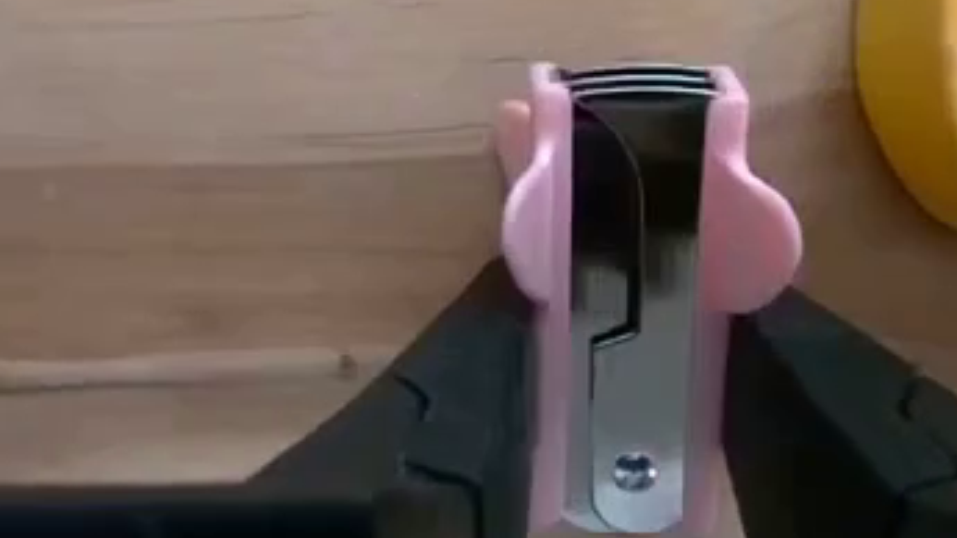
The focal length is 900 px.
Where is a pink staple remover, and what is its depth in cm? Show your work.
Pixel: (653, 245)
Edge pixels: (649, 65), (649, 531)
Size in the image = 531 - 65 = 466 px
Physical size: about 5.1 cm
Distance = focal length * physical size / size in the image = 900 * 5.1 / 466 = 9.8 cm
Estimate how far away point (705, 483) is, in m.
0.10
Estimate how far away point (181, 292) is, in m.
0.11
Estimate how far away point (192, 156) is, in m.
0.11
